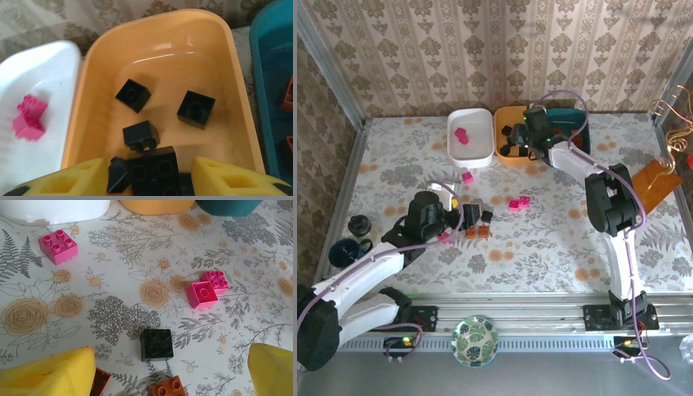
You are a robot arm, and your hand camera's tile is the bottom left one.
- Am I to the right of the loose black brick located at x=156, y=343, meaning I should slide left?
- Yep
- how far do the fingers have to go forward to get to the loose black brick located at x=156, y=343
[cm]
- 9.8 cm
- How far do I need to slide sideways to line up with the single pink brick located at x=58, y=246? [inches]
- Left by 5.2 in
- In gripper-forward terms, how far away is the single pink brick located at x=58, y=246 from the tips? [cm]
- 16.2 cm
